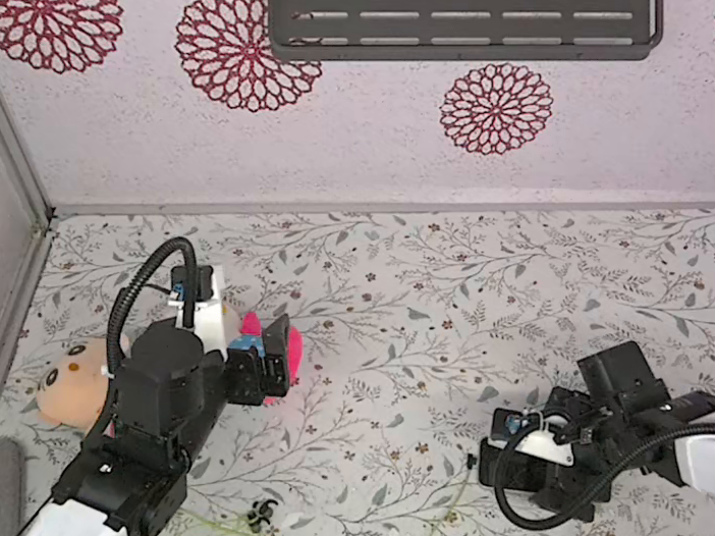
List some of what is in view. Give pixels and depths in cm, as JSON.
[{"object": "green wired earphones", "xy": [261, 518], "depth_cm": 89.9}]
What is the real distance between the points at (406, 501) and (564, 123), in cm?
62.1
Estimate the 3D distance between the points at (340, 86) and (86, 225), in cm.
46.9
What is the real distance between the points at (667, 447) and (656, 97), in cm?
66.2
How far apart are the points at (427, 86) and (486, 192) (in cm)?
23.5
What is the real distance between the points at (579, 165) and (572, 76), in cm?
17.4
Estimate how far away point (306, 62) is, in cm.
107.9
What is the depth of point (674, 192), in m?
1.28
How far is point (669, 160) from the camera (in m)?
1.22
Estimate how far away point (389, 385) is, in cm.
102.5
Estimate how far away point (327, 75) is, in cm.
109.3
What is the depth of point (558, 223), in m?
1.23
